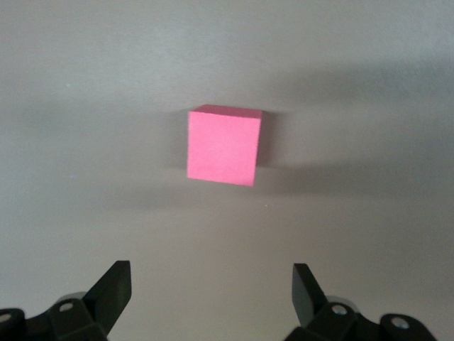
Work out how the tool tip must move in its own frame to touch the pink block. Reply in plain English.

Along the gripper's own axes, the pink block is offset from the fingertips by 0.5cm to the right, 8.9cm up and 7.3cm forward.

